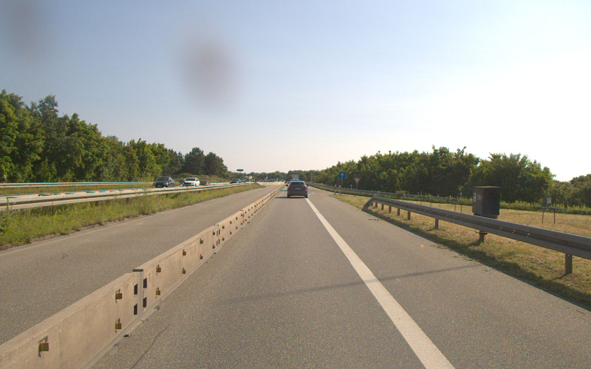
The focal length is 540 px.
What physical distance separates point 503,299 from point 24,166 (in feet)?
175

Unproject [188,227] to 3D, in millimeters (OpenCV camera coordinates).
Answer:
(-3413, 1314, 17276)

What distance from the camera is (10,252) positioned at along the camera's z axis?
36.6 ft

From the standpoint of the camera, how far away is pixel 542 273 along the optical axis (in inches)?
344

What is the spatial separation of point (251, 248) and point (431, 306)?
5.89 m

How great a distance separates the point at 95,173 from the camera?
235ft

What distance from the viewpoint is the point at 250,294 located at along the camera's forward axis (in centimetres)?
715

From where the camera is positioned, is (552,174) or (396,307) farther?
(552,174)

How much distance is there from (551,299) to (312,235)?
8.35m

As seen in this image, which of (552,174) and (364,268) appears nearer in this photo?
(364,268)

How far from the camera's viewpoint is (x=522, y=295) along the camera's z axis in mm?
7307

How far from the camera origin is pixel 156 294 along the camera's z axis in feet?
20.4

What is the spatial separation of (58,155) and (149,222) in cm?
4593

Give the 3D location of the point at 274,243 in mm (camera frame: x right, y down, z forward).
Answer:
(-513, 1348, 12817)

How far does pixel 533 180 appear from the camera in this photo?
52.7 metres

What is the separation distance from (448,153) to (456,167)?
549 cm

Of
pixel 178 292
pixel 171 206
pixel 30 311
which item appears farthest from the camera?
pixel 171 206

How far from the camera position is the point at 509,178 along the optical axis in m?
53.3

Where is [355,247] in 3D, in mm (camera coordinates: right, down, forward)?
(1379, 1378, 12274)

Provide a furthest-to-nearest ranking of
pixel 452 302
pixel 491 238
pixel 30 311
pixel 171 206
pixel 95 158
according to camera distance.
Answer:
pixel 95 158 > pixel 171 206 > pixel 491 238 > pixel 452 302 > pixel 30 311

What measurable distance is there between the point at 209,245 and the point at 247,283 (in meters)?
2.59

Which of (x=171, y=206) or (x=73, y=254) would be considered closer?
(x=73, y=254)

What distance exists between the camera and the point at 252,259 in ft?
33.7
